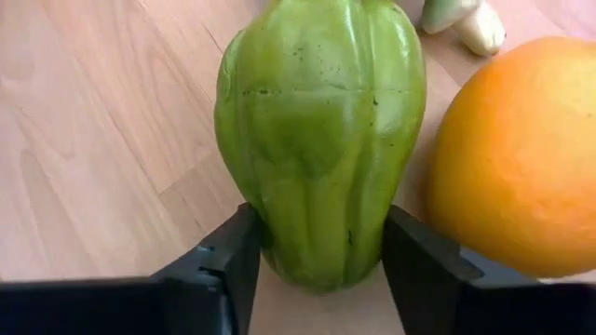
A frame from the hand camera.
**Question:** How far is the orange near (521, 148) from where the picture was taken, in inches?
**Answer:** roughly 3.0 inches

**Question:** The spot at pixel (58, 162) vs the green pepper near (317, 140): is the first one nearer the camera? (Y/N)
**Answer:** N

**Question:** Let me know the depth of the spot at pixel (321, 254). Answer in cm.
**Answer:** roughly 9.1 centimeters

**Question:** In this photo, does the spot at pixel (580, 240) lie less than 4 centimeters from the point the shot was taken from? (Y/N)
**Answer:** N

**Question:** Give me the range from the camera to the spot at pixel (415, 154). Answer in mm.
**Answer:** roughly 127 millimeters

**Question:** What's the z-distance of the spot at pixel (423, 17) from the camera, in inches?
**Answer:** roughly 4.9 inches

